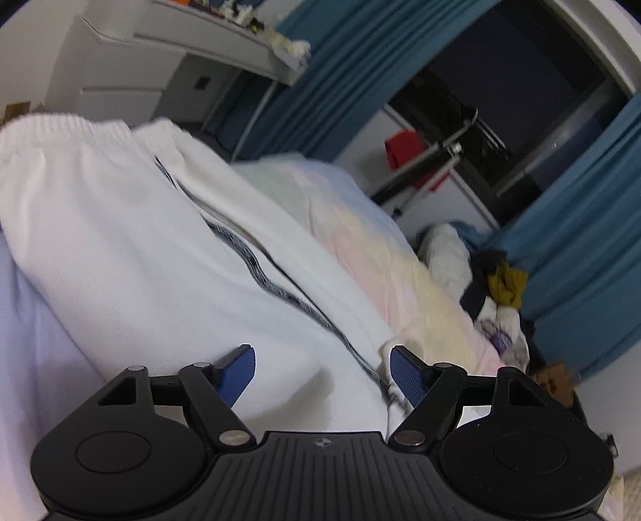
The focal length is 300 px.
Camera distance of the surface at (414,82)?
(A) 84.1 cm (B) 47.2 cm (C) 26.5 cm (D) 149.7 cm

D

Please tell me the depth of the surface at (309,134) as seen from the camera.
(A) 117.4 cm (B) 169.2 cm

B

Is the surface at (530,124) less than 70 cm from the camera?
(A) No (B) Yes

A

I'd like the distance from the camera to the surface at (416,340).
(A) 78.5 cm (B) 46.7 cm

B

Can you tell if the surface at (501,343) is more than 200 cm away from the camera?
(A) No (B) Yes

A

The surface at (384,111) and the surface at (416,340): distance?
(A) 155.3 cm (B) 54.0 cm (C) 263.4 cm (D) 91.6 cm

A

